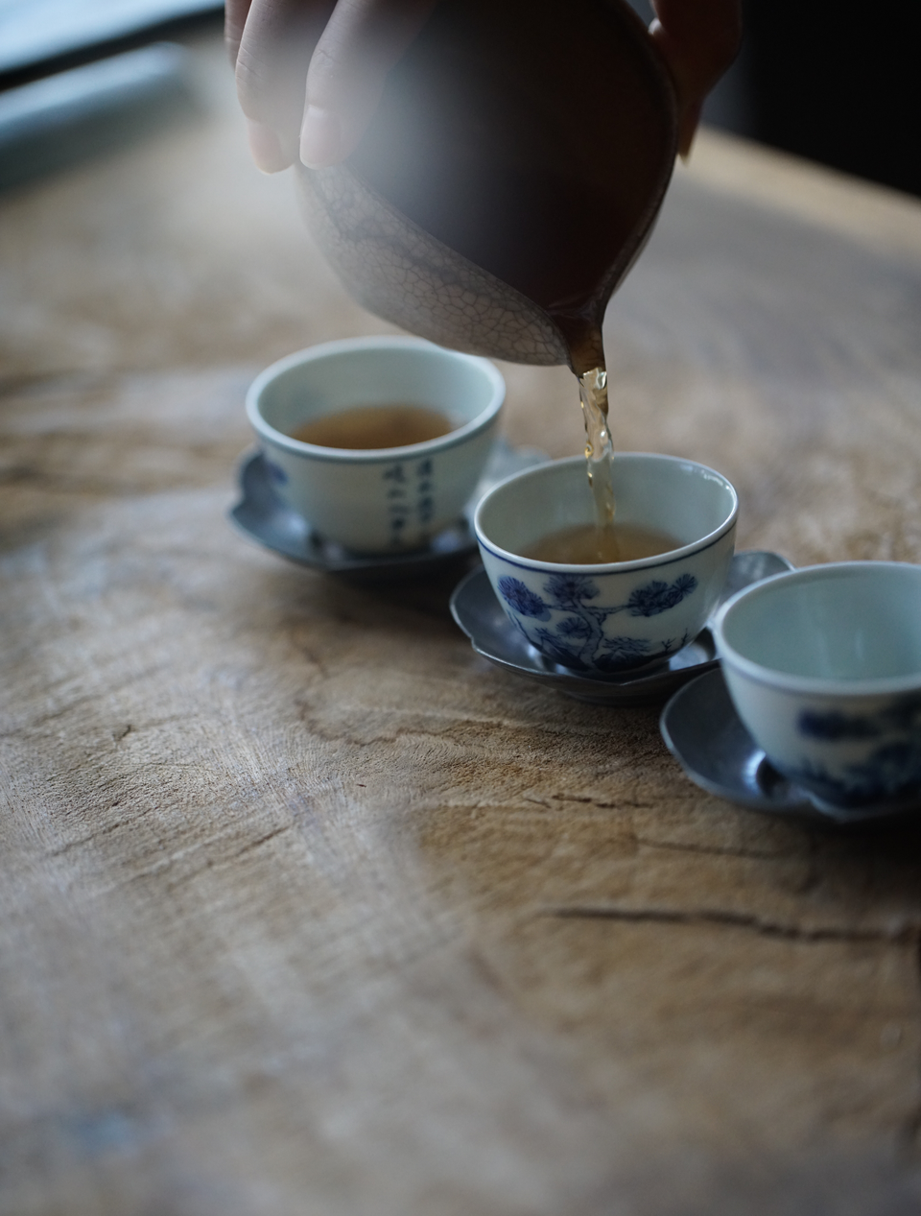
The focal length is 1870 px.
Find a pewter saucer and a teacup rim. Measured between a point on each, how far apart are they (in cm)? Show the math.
Pewter saucer: at (594, 688), depth ≈ 47.7 cm
Teacup rim: at (607, 565), depth ≈ 45.9 cm
Offset in the image plane ≈ 3.1 cm
Depth offset = 47.7 − 45.9 = 1.8 cm
Straight-line distance = √(offset in the image plane² + depth offset²) = √(3.1² + 1.8²) = 3.6 cm
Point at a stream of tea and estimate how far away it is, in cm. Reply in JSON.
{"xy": [602, 495], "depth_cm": 50.7}
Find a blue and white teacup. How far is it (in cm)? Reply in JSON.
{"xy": [610, 591], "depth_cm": 46.3}
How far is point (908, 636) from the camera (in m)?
0.449
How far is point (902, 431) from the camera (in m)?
0.602
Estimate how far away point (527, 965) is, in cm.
41.3
